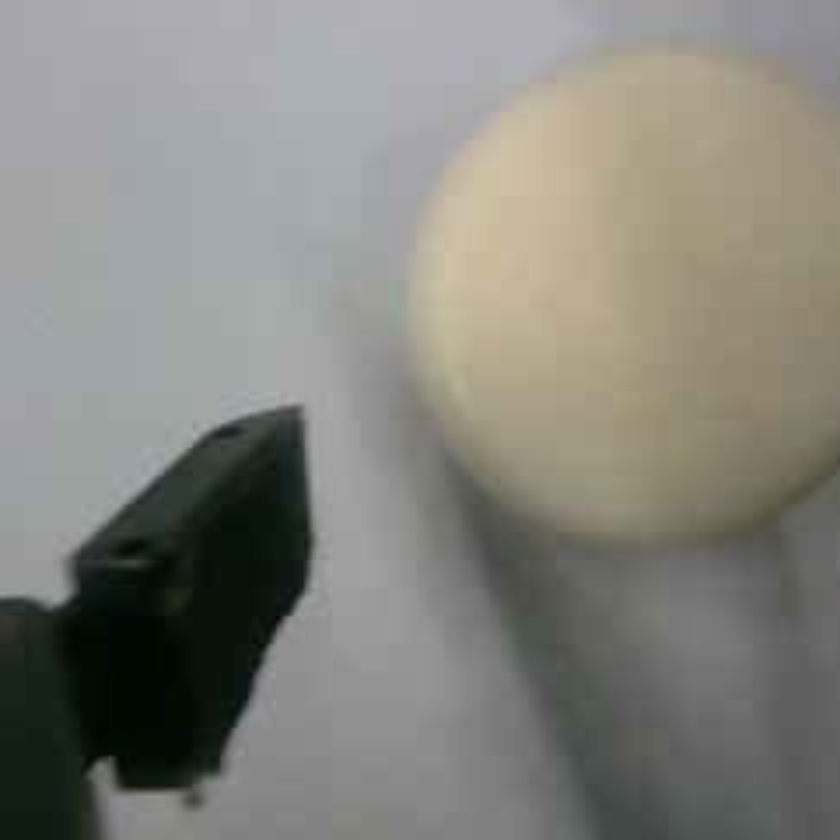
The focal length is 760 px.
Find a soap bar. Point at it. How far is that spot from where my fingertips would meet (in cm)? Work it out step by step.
Where the fingertips would meet: pixel (573, 463), depth: about 11.2 cm
Soap bar: pixel (659, 271), depth: about 9.3 cm
Ahead = object depth - fingertip depth = 9.3 - 11.2 = -1.9 cm
Right of the fingertips: about 0.9 cm
Down from the fingertips: about -2.5 cm
Straight-line distance = sqrt(ahead^2 + right^2 + down^2) = sqrt((-1.9)^2 + 0.9^2 + (-2.5)^2) = 3.3 cm
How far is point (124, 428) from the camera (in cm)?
13.4
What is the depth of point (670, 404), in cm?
9.2
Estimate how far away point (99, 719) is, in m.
0.07
